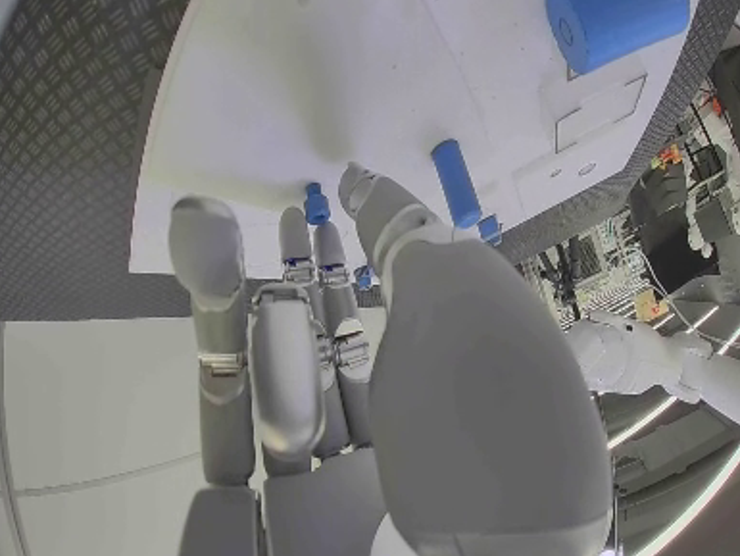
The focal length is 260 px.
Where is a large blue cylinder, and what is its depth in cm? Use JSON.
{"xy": [454, 177], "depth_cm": 13.4}
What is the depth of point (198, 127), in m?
0.081
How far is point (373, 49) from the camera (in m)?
0.083
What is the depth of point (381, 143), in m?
0.134
